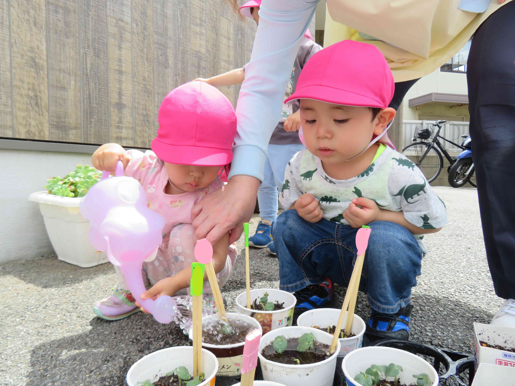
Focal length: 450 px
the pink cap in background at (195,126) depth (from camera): 791 millimetres
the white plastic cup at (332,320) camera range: 738 millimetres
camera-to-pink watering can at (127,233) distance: 697 millimetres
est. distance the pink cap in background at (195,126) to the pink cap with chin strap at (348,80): 273 millimetres
